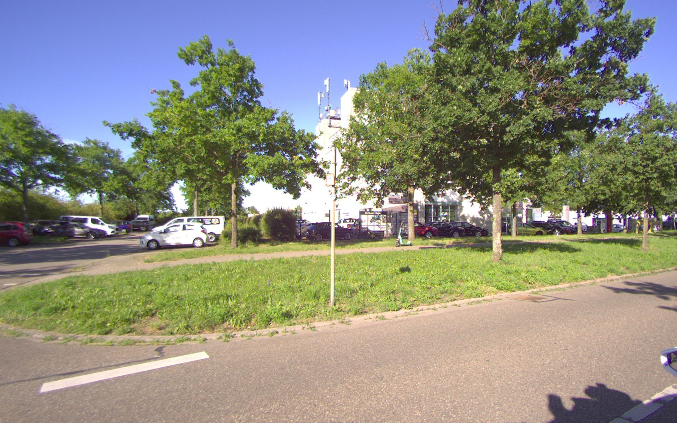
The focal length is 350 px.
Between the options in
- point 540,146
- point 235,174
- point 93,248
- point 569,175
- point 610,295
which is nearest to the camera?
point 610,295

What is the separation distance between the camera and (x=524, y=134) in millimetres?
10546

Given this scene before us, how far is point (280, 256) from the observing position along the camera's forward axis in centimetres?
1198

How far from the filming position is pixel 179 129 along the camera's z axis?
49.3ft

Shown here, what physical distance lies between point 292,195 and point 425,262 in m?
9.70

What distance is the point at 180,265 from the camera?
34.2ft

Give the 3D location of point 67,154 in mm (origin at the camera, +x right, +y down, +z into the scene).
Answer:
(-21809, -4554, 27700)

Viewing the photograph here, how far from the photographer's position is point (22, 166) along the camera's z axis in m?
24.4

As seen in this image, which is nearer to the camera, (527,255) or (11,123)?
(527,255)

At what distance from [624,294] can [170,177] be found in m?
17.2

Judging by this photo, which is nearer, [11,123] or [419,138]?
[419,138]

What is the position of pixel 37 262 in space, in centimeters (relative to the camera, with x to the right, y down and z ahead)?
(-1158, 179, 1324)

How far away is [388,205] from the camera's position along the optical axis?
1412 inches

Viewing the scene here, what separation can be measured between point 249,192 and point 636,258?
64.9m

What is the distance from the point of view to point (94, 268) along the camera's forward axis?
1149 cm

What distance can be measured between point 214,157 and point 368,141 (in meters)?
9.22

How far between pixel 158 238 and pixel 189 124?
9230 mm

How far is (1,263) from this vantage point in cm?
1284

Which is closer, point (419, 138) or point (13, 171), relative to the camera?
point (419, 138)

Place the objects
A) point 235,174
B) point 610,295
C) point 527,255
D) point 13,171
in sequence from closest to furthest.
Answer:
point 610,295, point 527,255, point 235,174, point 13,171

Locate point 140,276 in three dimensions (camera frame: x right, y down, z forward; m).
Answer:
(-4.81, 1.43, 8.31)

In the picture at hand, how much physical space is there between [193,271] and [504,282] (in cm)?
778

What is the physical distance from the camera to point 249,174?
1615 cm
